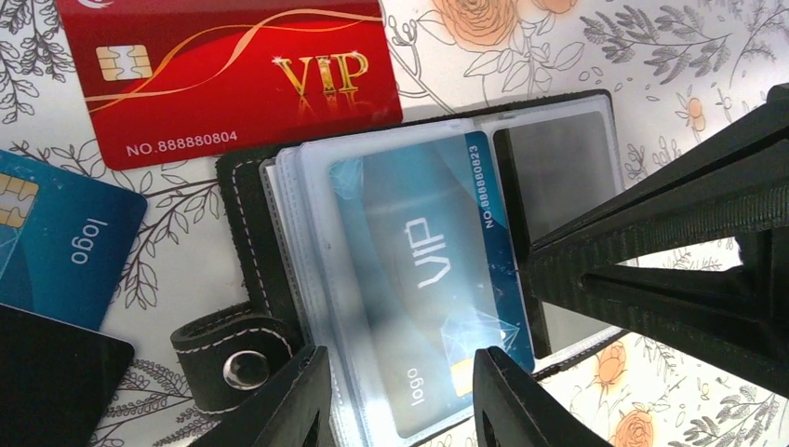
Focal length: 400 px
Which side of the Vip card seen at 212,78, left or right in the camera view, faces away from the blue card seen at 70,216?
Right.
A lid slides in horizontally and hides the Vip card seen at 212,78 only after hiding the blue card seen at 70,216. From which side of the image does it enter: left or right?
Left.
